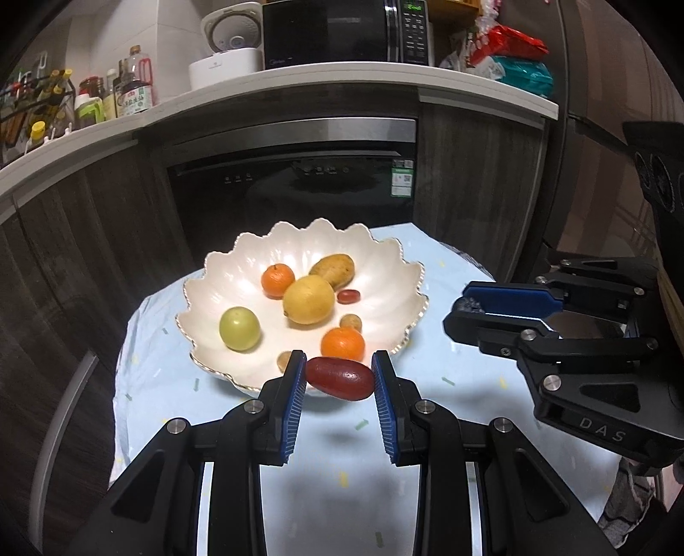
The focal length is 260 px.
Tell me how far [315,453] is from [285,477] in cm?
3.5

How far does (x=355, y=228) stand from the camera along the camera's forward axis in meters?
0.38

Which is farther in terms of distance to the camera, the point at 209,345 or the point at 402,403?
the point at 209,345

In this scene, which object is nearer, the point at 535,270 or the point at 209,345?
the point at 209,345

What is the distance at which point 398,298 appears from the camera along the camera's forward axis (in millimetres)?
314

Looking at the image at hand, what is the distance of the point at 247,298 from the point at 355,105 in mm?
412

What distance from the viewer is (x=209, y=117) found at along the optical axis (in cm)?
42.9

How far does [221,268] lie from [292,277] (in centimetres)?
10.0

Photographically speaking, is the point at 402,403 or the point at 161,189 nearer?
the point at 402,403

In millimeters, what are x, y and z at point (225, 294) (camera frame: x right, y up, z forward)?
(-151, -5, 327)

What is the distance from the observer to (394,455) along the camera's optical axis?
0.07m

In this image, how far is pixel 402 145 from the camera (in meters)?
0.47

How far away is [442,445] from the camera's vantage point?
60mm

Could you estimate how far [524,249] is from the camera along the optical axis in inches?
23.08

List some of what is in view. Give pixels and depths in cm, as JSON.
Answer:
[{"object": "long red fruit", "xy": [340, 378], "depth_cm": 10.8}, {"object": "lemon", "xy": [308, 300], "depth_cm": 28.6}, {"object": "green fruit", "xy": [239, 328], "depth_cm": 26.2}, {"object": "white bowl", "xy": [298, 239], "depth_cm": 39.6}]

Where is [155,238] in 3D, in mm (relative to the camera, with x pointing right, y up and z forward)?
(-475, 134, 548)

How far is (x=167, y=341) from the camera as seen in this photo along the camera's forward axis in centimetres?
29.4

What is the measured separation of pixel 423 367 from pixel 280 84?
522 millimetres
